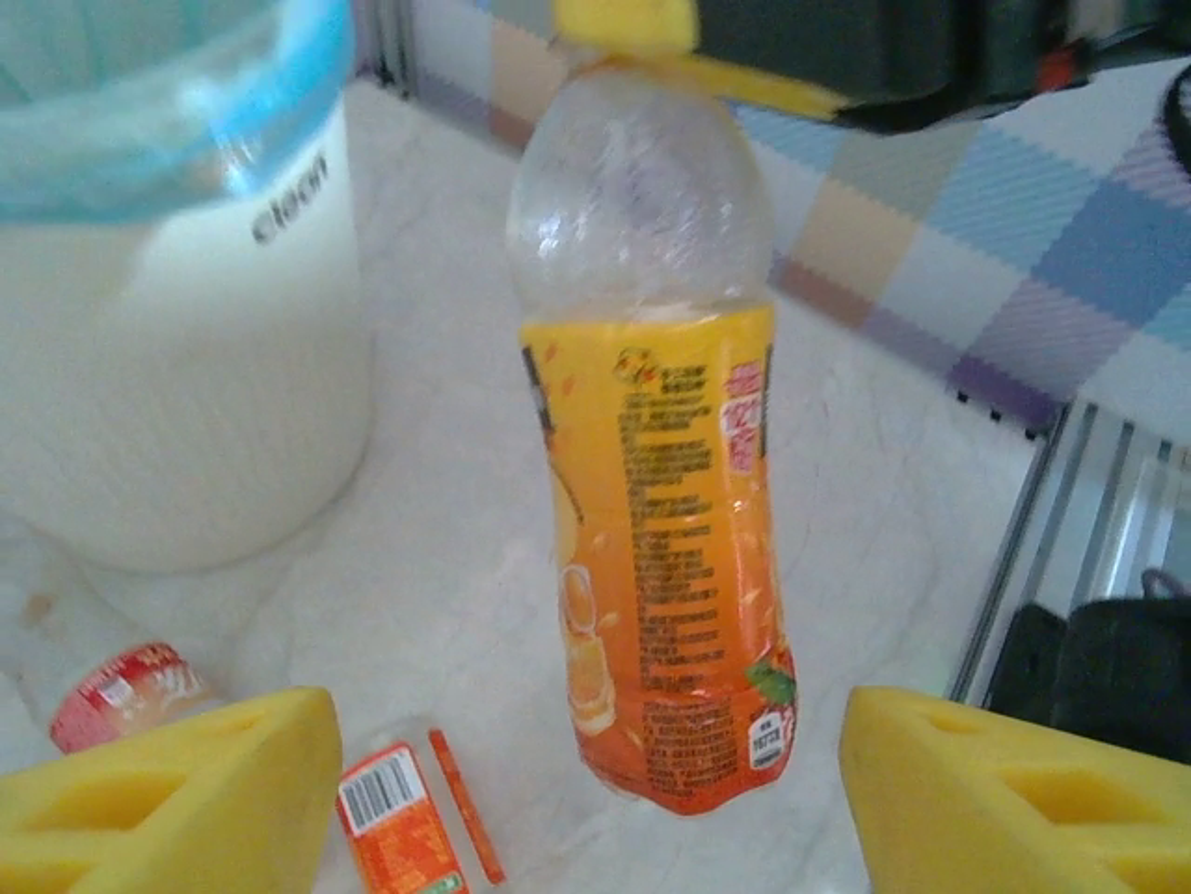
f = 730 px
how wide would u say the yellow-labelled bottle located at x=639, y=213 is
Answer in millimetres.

I'd say 52 millimetres.

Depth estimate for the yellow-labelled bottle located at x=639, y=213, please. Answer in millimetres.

Close to 156 millimetres.

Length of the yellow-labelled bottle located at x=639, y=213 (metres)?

About 0.170 metres.

